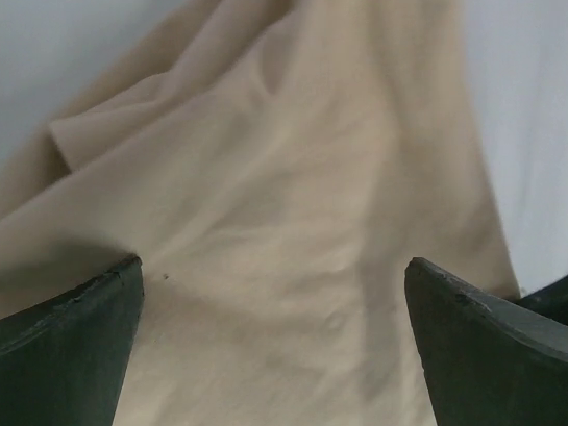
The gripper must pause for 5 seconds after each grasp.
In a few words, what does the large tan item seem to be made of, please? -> Soft woven fabric
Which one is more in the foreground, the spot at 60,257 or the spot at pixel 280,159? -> the spot at 60,257
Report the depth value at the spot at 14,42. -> 0.135 metres
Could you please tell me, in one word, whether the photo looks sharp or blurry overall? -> Blurry
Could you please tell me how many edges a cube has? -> A cube has 12 edges.
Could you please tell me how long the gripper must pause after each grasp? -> The gripper must pause for 5 seconds after each grasp.
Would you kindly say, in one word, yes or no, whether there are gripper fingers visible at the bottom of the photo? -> Yes
